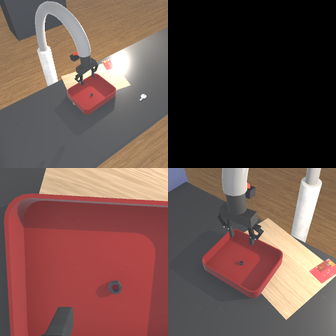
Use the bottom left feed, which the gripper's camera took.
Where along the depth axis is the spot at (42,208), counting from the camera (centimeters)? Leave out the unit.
19.9
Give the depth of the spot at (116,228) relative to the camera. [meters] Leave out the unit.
0.197
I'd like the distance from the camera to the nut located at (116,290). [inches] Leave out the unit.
8.1
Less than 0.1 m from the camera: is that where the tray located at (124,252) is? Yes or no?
No.
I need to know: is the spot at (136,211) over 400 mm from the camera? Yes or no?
No.
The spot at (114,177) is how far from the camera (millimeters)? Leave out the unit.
190
